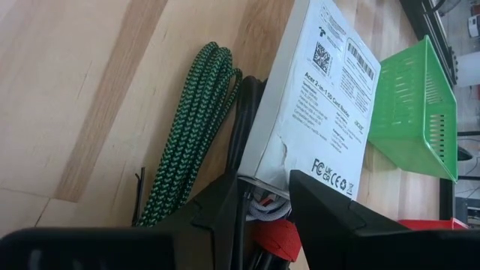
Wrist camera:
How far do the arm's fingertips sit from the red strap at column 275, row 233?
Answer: About 42 mm
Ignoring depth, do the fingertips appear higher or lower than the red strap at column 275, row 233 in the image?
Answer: Higher
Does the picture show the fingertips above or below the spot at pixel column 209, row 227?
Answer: Above
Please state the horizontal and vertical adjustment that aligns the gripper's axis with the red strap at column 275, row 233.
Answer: Right: 8 mm, down: 41 mm
